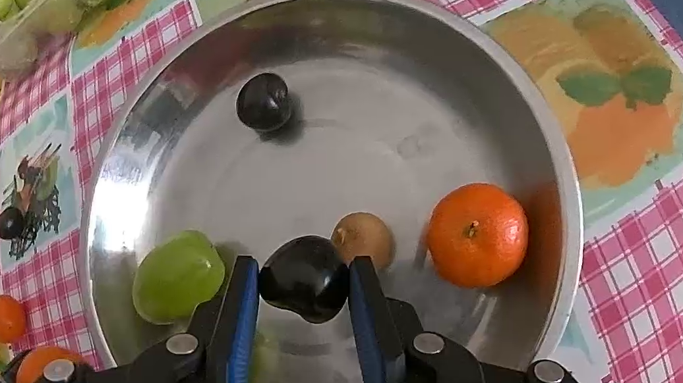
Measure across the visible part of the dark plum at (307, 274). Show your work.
Actual span ~ 2.4 cm
Edge pixels: (291, 312), (324, 238)
Apparent span = sqrt((324 - 291)**2 + (312 - 238)**2) = 81 px
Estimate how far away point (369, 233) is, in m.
0.153
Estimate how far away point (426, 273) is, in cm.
16.0
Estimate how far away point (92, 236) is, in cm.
19.2
